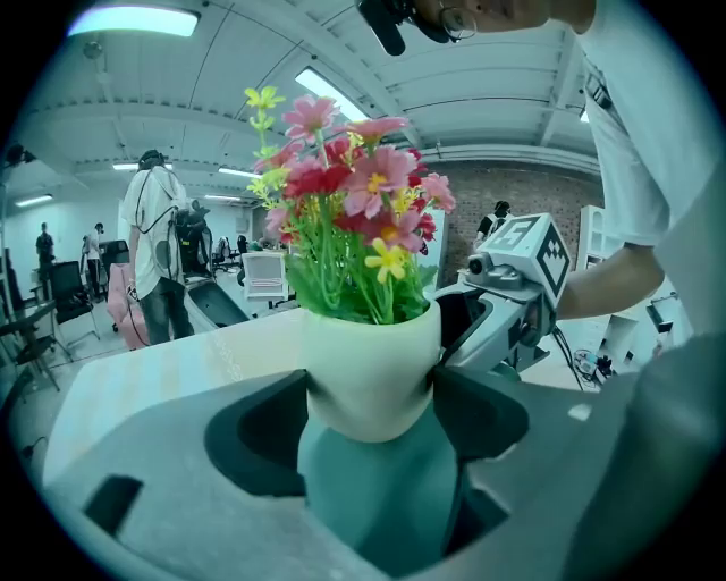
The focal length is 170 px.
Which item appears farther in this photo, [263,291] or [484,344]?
[263,291]

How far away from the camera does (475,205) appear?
7.581ft

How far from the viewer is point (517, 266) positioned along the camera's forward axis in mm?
137

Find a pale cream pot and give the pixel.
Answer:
(369, 376)

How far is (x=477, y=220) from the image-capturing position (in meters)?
2.351

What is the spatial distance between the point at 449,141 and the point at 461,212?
1319 millimetres

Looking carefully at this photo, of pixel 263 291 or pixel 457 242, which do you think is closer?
pixel 263 291

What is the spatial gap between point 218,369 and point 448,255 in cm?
306.8

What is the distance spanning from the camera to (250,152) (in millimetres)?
2681

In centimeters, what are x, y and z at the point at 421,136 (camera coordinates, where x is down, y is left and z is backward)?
(-256.5, -92.8, -227.1)

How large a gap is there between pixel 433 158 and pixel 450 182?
483mm

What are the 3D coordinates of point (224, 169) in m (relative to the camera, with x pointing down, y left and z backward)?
(-2.541, 3.053, -2.596)

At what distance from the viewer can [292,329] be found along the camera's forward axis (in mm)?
323

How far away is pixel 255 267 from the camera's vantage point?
1.657 m

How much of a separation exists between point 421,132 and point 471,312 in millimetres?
3329

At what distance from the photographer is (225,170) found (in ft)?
8.633

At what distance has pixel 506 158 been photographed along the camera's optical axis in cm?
173.7

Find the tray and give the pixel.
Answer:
(380, 487)

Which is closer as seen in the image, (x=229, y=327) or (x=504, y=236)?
(x=504, y=236)
